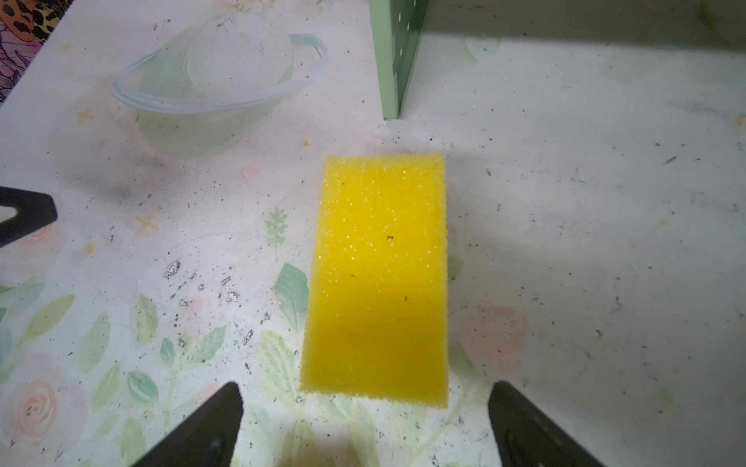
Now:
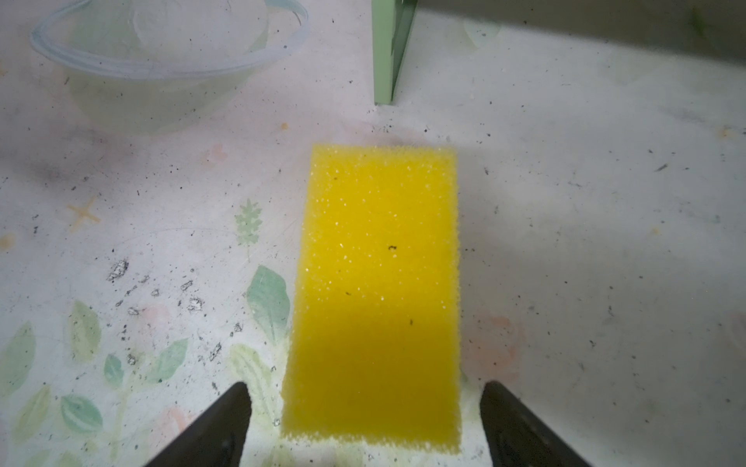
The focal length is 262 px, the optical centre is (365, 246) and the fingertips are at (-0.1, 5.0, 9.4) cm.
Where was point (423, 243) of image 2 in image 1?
[416, 233]
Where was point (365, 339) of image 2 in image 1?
[365, 311]
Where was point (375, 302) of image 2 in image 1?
[375, 282]
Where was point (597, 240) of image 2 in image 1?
[602, 233]
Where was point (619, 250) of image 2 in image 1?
[626, 241]
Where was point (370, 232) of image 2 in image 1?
[372, 226]
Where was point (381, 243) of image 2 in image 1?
[380, 234]
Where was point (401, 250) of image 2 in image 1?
[397, 239]
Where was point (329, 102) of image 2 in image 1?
[344, 120]
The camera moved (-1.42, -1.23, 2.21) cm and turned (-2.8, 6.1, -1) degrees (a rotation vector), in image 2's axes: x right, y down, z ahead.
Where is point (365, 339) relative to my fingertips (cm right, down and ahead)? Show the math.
In image 1: (365, 311)
Lens distortion: small
Without the rotation = (365, 311) rotated by (2.8, -6.1, 1) degrees = (336, 298)
Shift in y = 298 - 339 = -41 px
Pixels from centre = 298 - 246 = 52 px
Depth = (focal length × move down - pixels from centre × move ahead) / shift = (262 × (-1.23) - 52 × 2.21) / (-41) = (-322.26 - 114.92) / (-41) = -437.18 / (-41) = 10.7 cm
Right of the camera ≈ 0.0 cm
Down from the camera ≈ 3.5 cm
Offset = (right, down, depth) - fingertips = (0.0, 3.5, 10.7) - (-0.1, 5.0, 9.4) = (0.1, -1.5, 1.3) cm
Between the fingers? no
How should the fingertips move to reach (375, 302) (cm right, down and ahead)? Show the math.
In image 1: (375, 282)
Lens distortion: small
Without the rotation = (375, 282) rotated by (2.8, -6.1, 1) degrees = (347, 269)
Shift in y = 269 - 302 = -33 px
Pixels from centre = 269 - 246 = 23 px
Depth = (focal length × move down - pixels from centre × move ahead) / shift = (262 × (-1.23) - 23 × 2.21) / (-33) = (-322.26 - 50.83) / (-33) = -373.09 / (-33) = 11.3 cm
Right of the camera ≈ 0.4 cm
Down from the camera ≈ 2.2 cm
Offset = (right, down, depth) - fingertips = (0.4, 2.2, 11.3) - (-0.1, 5.0, 9.4) = (0.5, -2.8, 1.9) cm
Between the fingers? no
